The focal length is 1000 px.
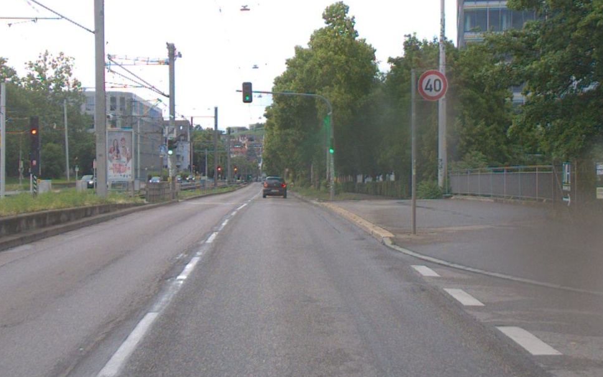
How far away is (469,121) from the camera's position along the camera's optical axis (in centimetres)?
5335

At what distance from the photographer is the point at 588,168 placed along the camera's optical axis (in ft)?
82.9

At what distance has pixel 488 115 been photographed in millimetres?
55263

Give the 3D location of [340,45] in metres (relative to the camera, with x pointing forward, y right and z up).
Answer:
(59.98, 2.33, 8.18)

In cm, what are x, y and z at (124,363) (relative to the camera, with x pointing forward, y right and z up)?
(768, -135, -127)

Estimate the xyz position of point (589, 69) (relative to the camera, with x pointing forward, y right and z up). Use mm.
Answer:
(26197, 7511, 2949)

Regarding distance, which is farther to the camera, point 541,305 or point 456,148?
point 456,148

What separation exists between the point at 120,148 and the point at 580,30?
19.4 metres

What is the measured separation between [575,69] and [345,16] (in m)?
36.5

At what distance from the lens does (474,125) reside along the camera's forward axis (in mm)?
55591

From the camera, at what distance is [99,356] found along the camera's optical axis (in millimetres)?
7877

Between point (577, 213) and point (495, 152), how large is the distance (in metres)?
30.6

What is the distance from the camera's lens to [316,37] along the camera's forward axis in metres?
72.9

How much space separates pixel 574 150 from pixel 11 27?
18.1 m

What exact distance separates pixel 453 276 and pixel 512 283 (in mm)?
1033

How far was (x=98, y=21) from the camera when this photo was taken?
32.4 meters

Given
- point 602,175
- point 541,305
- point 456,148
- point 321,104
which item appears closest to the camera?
point 541,305

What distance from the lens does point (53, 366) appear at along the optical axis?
747cm

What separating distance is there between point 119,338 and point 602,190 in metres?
17.3

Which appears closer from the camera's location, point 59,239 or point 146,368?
point 146,368

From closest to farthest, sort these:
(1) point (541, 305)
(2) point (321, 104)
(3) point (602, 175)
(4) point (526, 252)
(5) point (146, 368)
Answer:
(5) point (146, 368) < (1) point (541, 305) < (4) point (526, 252) < (3) point (602, 175) < (2) point (321, 104)

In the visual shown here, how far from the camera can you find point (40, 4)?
106 ft

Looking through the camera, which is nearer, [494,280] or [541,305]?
[541,305]
